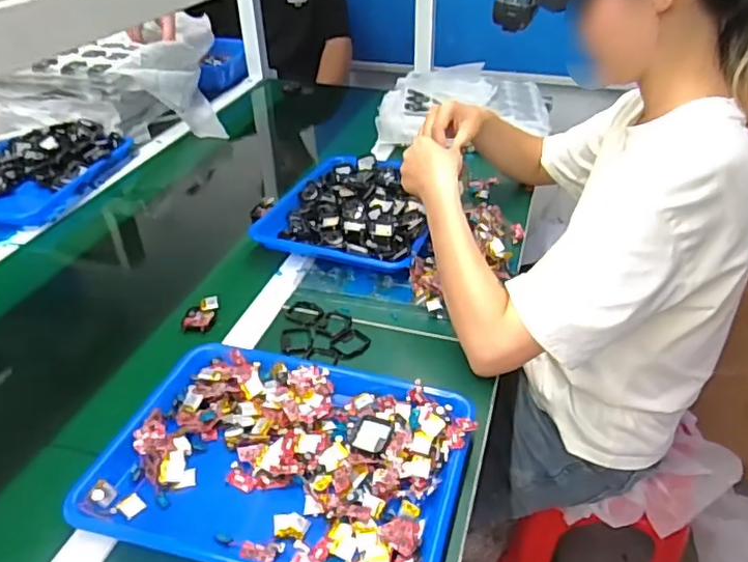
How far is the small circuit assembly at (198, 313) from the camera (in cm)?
77.9
